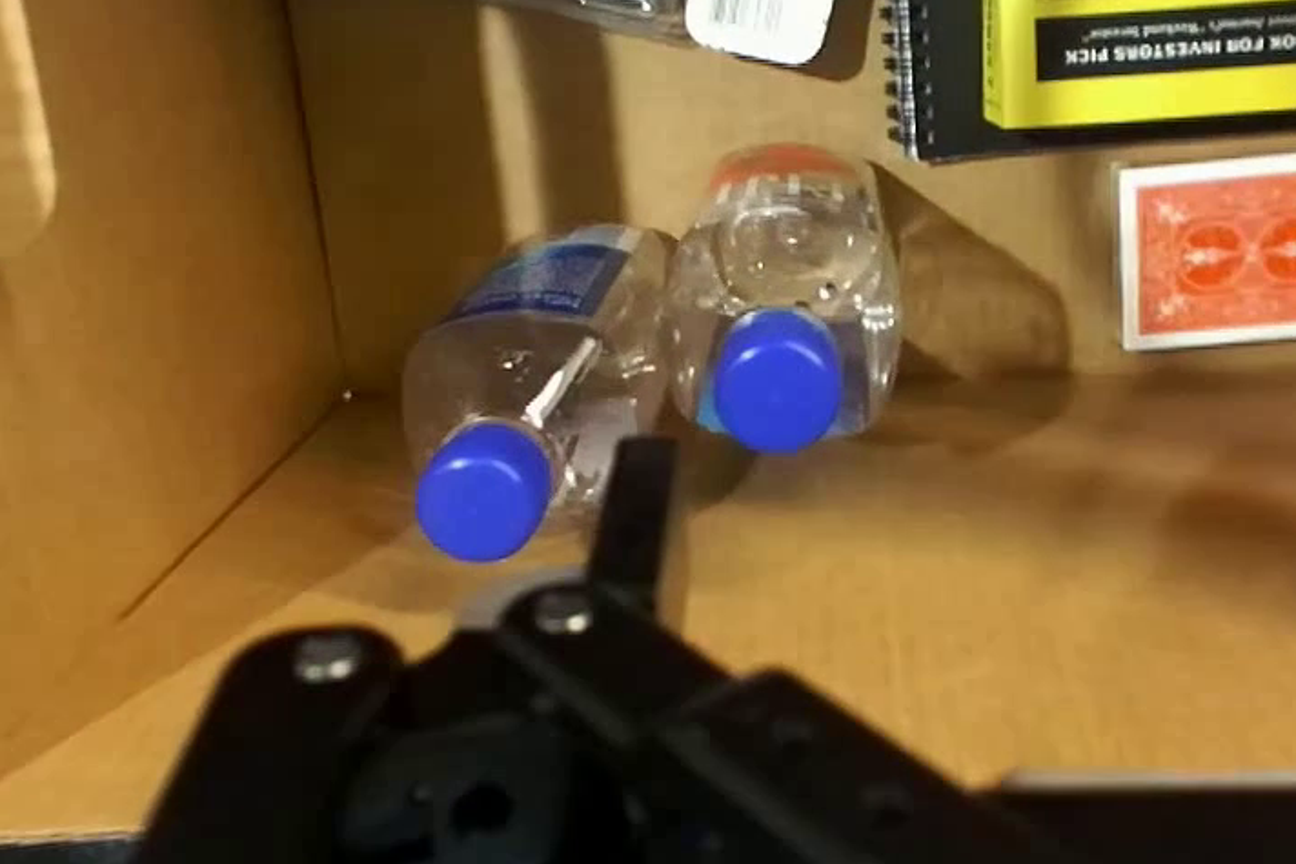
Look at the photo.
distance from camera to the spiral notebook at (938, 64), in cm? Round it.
about 45 cm
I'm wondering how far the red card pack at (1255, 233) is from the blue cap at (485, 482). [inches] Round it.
about 11 in
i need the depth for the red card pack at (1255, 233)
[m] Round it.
about 0.46 m
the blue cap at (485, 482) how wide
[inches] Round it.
about 1 in
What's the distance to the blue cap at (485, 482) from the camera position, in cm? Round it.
about 32 cm
